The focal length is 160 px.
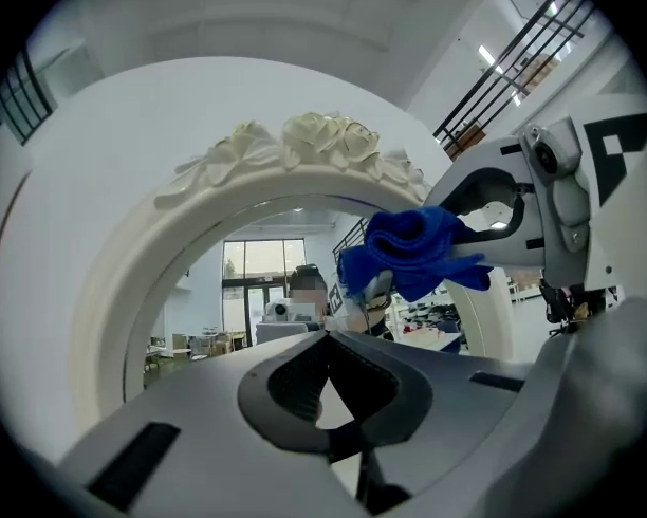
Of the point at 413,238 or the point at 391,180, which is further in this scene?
the point at 391,180

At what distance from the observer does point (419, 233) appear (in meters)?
0.100

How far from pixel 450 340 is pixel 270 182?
7.087ft

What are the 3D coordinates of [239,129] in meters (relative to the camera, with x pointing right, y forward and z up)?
(-0.071, 0.102, 0.108)

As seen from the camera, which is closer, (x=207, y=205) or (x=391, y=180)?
(x=207, y=205)

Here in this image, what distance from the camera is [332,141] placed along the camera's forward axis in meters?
0.129

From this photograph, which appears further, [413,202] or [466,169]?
[413,202]

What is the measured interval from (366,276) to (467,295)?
0.178 meters

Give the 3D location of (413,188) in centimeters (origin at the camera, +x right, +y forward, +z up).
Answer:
(10.2, 15.7, 7.9)

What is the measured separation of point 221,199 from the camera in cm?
10.8

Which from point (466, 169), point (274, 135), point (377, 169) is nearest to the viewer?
point (466, 169)

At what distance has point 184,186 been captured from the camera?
90mm

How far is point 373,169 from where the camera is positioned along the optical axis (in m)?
0.147

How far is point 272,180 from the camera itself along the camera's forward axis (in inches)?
4.90

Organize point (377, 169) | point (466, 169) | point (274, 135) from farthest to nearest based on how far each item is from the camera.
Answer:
point (377, 169) → point (274, 135) → point (466, 169)

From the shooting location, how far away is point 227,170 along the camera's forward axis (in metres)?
0.103

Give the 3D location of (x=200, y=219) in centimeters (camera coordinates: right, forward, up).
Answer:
(-9.6, 10.4, 3.0)

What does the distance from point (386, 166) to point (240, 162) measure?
14.2 cm

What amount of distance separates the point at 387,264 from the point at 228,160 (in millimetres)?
147

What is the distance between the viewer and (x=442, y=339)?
4.814ft

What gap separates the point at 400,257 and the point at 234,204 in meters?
0.138

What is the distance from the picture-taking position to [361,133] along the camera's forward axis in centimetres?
13.2

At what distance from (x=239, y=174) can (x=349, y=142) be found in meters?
0.107
